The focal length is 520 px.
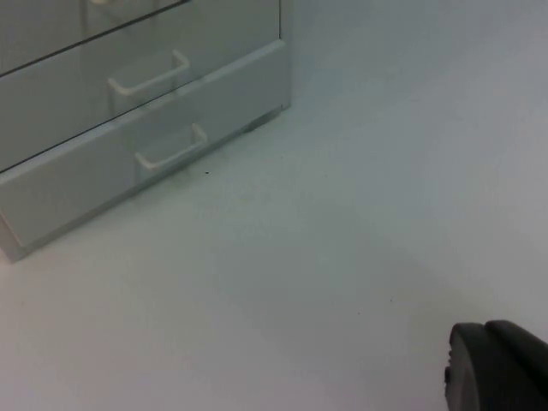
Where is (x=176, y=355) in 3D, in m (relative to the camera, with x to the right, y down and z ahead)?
(-0.079, 0.111, 0.414)

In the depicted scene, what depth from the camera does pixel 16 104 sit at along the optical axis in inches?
15.40

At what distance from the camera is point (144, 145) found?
48.9 cm

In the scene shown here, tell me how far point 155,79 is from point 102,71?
4.3 centimetres

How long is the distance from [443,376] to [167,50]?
1.141 ft

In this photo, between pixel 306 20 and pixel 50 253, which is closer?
pixel 50 253

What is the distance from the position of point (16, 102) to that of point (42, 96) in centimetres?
1.9

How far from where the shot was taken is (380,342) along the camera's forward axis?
1.379 ft

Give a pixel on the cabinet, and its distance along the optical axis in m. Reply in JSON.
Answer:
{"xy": [128, 110], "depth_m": 0.466}

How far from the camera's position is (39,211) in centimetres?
45.4

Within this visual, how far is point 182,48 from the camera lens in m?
0.462

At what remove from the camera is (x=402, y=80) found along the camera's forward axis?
2.140ft

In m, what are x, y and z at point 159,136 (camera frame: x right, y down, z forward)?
(-0.111, -0.074, 0.496)

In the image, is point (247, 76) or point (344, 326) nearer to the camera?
point (344, 326)

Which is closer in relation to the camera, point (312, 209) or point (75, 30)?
point (75, 30)

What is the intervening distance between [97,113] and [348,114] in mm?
288

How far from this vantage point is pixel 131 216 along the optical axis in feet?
1.669

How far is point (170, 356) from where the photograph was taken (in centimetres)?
41.3
